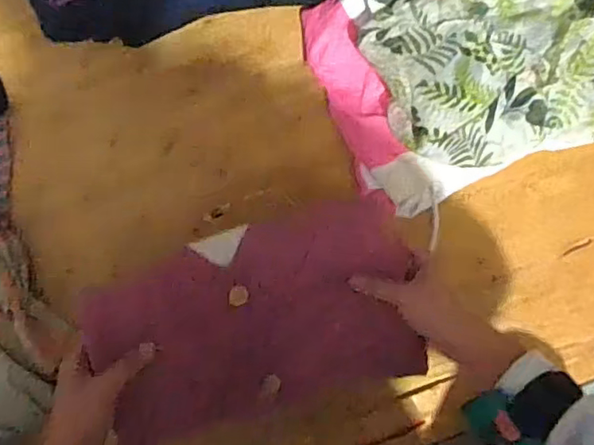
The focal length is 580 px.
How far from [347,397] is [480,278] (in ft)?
0.72

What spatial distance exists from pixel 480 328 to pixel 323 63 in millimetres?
383

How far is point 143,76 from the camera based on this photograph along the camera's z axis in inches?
29.14

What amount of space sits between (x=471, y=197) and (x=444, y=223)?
48mm

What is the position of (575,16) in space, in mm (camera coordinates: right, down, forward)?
(327, -243, 664)

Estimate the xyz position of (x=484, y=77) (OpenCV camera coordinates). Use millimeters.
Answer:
(217, -168, 657)

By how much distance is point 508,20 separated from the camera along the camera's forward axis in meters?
0.66

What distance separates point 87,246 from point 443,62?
47.7cm

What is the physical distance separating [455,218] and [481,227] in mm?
35

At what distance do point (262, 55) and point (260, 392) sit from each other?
1.365ft

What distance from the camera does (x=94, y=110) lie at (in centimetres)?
74.1

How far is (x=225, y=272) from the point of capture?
0.59 meters

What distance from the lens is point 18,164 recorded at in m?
0.72

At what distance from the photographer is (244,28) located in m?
0.74

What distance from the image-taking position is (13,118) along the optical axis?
73.2 centimetres

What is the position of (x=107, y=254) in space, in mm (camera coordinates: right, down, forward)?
(-230, 38, 707)

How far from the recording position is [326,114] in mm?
730

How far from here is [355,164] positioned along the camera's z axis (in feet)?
2.34

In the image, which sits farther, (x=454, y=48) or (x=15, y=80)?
(x=15, y=80)
